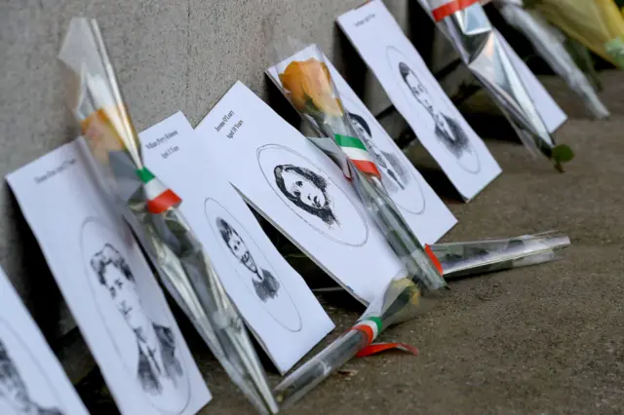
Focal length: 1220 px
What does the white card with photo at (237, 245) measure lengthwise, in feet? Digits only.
0.9

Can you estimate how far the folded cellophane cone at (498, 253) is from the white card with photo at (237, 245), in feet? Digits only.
1.2

